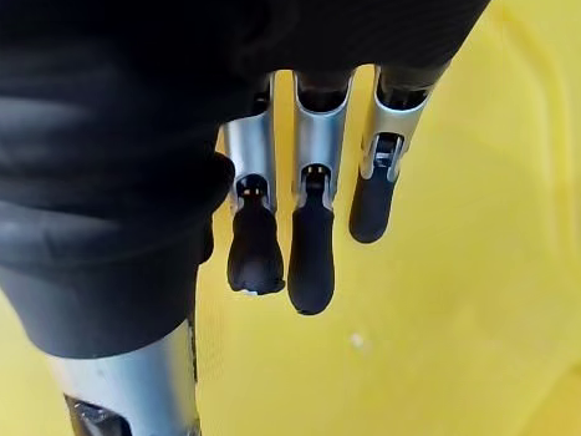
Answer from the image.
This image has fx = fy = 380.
**Determine whether the point at (87, 178) or the point at (373, 186) is closer to the camera.**
point at (87, 178)

**Give me the depth of the point at (439, 47). In centimetres, please.**
9

**Say the depth of the point at (310, 133). In centimetres, please.**
13

